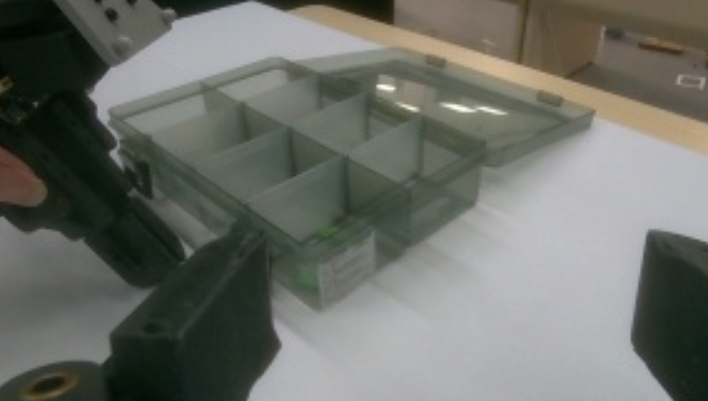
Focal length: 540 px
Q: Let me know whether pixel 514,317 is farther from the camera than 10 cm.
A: yes
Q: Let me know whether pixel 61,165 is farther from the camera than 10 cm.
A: yes
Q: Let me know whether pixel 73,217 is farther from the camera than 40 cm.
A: no
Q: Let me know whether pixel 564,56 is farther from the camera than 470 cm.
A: no
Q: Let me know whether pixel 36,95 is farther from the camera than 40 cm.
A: no
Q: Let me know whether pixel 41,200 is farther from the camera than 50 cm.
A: no
